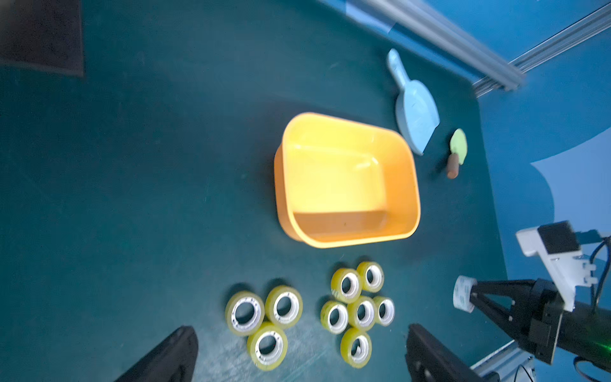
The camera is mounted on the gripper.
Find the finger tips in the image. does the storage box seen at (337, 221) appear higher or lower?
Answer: higher
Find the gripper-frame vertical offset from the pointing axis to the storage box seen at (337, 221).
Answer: 9.4 cm down
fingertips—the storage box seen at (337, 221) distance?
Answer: around 25.5 cm
